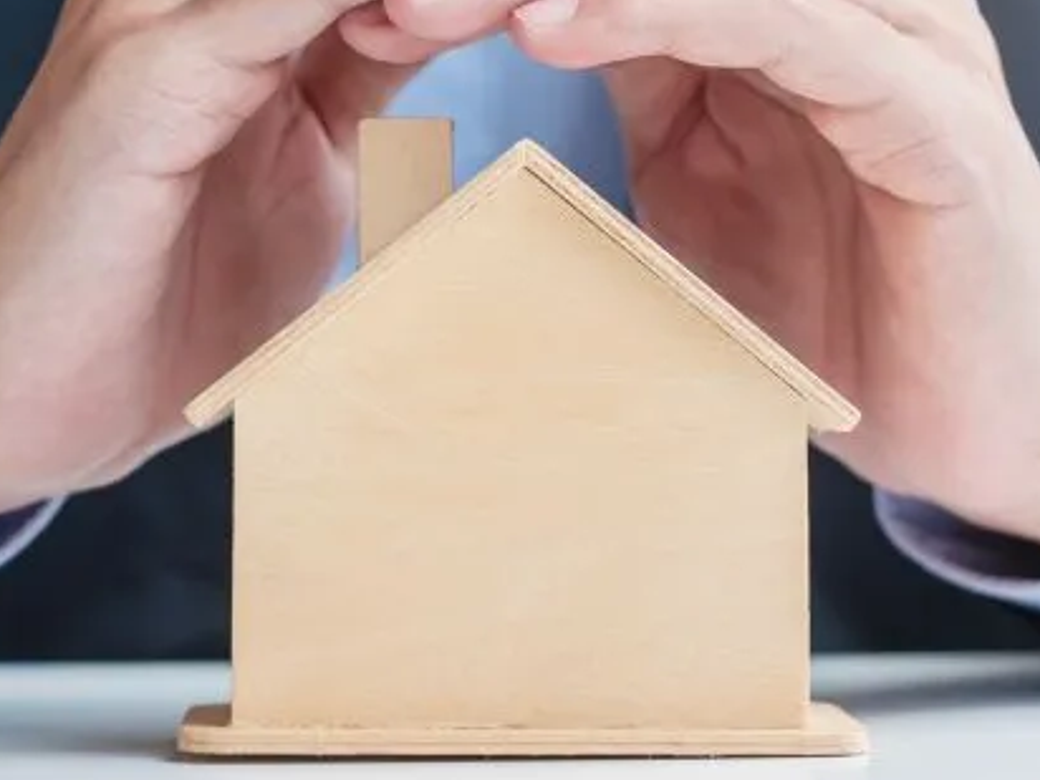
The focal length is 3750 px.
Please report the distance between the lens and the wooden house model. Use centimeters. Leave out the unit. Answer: 70.8
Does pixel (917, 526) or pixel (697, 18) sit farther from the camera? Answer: pixel (917, 526)
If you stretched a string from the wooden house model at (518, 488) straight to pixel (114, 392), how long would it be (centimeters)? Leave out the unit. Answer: 15.3
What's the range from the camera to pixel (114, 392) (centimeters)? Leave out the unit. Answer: 83.4
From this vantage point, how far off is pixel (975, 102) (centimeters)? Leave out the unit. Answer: 78.6
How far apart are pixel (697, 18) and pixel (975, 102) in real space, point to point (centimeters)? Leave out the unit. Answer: 7.7
